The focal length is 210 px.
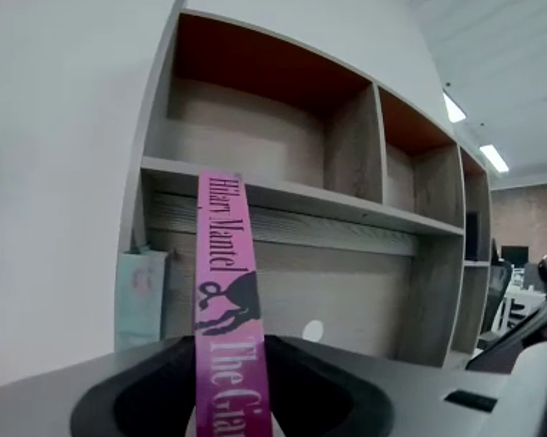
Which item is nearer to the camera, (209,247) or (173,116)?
(209,247)

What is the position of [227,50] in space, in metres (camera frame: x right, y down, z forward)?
(-0.055, -0.244, 0.268)

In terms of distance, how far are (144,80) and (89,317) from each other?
40.1cm

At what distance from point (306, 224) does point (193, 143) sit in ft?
0.749

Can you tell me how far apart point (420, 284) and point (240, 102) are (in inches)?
22.67

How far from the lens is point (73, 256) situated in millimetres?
230

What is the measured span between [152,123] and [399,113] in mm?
431

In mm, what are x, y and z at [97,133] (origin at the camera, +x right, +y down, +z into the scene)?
(-264, -140, 257)

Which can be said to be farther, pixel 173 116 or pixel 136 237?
pixel 173 116

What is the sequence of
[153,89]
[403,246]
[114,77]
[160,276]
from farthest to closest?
[403,246] → [114,77] → [153,89] → [160,276]

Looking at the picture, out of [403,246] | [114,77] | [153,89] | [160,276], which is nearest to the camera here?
[160,276]

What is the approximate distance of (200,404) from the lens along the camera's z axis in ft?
0.223

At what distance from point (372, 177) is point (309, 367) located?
1.001ft

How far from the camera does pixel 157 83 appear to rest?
17.9 centimetres

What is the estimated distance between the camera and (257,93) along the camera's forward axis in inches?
14.57

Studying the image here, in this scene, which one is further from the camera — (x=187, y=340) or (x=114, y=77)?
(x=114, y=77)

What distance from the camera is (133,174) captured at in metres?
0.165

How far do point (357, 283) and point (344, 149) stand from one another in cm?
26.6

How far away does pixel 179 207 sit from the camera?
286 mm

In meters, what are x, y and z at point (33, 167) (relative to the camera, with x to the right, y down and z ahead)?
(-0.362, -0.090, 0.207)

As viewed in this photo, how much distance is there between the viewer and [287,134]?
1.292ft

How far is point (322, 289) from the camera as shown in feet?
1.307

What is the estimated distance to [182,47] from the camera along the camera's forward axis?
9.89 inches
